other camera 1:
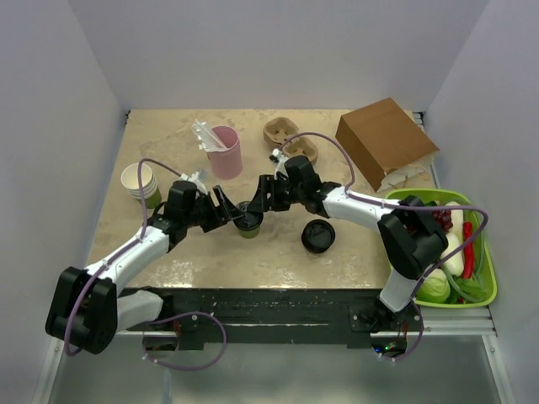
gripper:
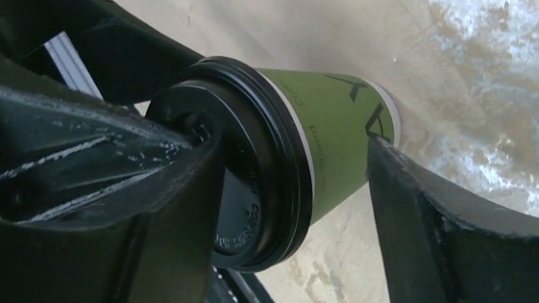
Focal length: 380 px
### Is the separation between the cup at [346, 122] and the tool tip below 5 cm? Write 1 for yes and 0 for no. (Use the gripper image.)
1

